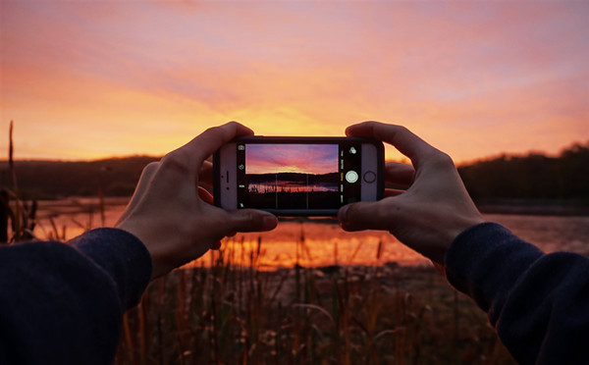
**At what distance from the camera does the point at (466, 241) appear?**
Approximately 30.8cm

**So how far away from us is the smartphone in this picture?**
Approximately 42.5cm

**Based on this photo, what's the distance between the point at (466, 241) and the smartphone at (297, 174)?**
Approximately 16.1cm

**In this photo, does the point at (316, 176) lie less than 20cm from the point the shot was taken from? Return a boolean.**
False

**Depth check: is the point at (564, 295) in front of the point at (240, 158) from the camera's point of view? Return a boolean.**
True

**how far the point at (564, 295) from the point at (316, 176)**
Approximately 22.1cm

